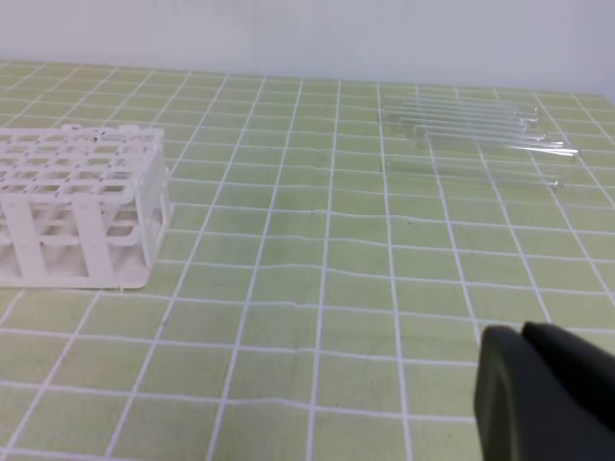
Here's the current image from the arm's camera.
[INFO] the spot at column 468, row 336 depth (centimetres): 35.1
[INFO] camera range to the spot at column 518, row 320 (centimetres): 36.7
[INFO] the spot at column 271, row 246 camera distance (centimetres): 42.5
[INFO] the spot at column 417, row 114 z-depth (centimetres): 66.1
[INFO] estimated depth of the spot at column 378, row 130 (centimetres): 62.0
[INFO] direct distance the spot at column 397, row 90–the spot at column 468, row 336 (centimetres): 45.0
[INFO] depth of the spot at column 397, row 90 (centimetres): 72.6
